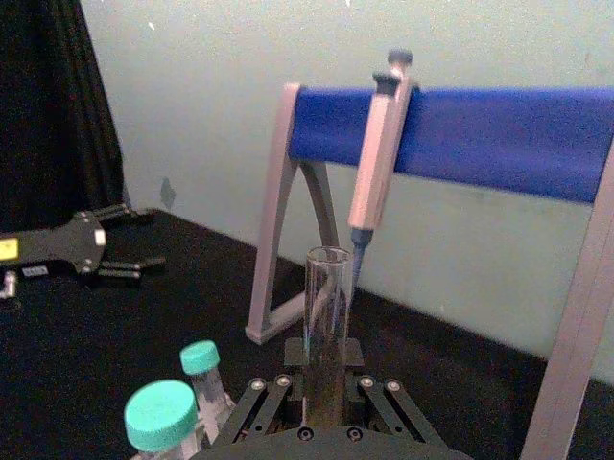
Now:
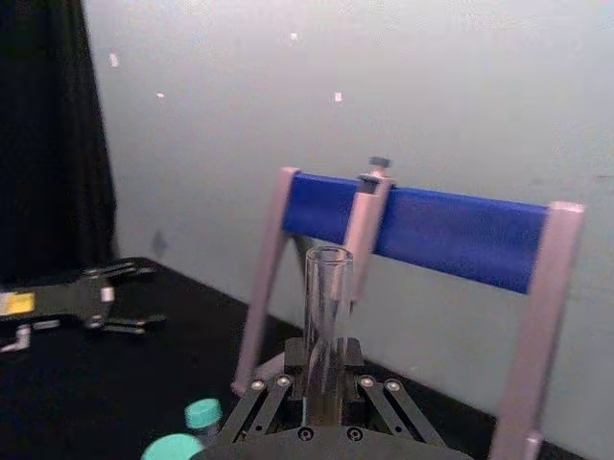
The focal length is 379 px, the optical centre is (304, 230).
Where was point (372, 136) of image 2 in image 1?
[389, 43]
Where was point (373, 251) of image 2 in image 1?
[393, 168]
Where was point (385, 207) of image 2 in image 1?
[406, 115]
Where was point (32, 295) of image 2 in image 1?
[16, 240]
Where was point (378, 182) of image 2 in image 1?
[398, 82]
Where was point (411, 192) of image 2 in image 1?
[437, 92]
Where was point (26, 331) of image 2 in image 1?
[10, 278]
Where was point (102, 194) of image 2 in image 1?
[105, 145]
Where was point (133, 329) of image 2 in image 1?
[129, 273]
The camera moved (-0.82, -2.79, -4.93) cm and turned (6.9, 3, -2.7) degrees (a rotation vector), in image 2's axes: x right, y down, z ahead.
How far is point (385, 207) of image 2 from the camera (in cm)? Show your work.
Match in image 1: (406, 115)
Lens distortion: small
Corrected for the turn = (406, 115) rotated by (-6.9, -3, 2.7) degrees = (387, 169)
Disparity in y = 169 - 207 = -38 px
Pixels from centre = 169 - 230 = -61 px
Depth = (focal length * move down - pixels from centre * move ahead) / disparity = (379 * (-2.79) - (-61) * (-4.93)) / (-38) = (-1057.41 - 300.73) / (-38) = -1358.14 / (-38) = 35.7 cm
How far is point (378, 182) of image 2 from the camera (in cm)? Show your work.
Match in image 1: (398, 82)
Lens distortion: small
Corrected for the turn = (398, 82) rotated by (-6.9, -3, 2.7) degrees = (380, 138)
Disparity in y = 138 - 182 = -44 px
Pixels from centre = 138 - 230 = -92 px
Depth = (focal length * move down - pixels from centre * move ahead) / disparity = (379 * (-2.79) - (-92) * (-4.93)) / (-44) = (-1057.41 - 453.56) / (-44) = -1510.97 / (-44) = 34.3 cm
